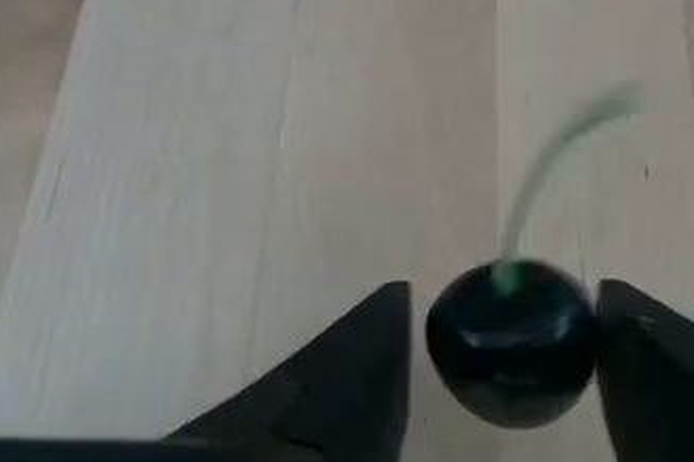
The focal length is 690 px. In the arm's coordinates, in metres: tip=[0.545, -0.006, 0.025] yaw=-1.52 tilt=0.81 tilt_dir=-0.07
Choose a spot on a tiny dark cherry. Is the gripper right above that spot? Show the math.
Tiny dark cherry: pixel (511, 353)
Spot straight below the gripper: (493, 316)
Error right in the picture ≈ 0.000 m
Error up in the picture ≈ -0.009 m
Picture right, in the arm's axes = (cos(yaw), sin(yaw)) = (cos(-1.52), sin(-1.52)) = (0.051, -0.999)
Picture up, in the arm's axes = (-sin(yaw), cos(yaw)) = (0.999, 0.051)
Move = error right × picture right + error up × picture up = 0.000 × (0.051, -0.999) + (-0.009) × (0.999, 0.051) = (-0.009, 0.000) m
Target = tip + move = (0.545, -0.006) + (-0.009, 0.000) = (0.536, -0.006) m
Length of the move = √((-0.009)² + 0.000²) = 0.009 m
Lined up (within 0.02 m)? 0.009 < 0.02, so yes
